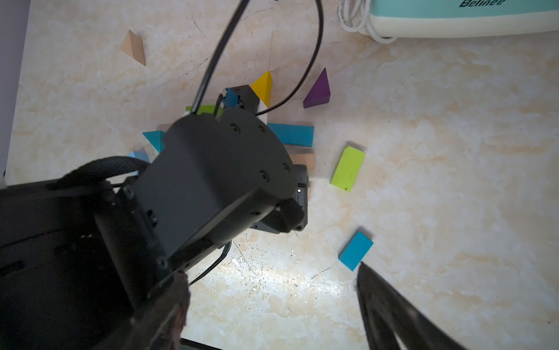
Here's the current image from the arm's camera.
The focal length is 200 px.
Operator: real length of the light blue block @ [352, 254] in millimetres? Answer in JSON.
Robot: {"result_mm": 50}
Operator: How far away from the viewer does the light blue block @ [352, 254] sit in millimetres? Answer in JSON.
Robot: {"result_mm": 287}
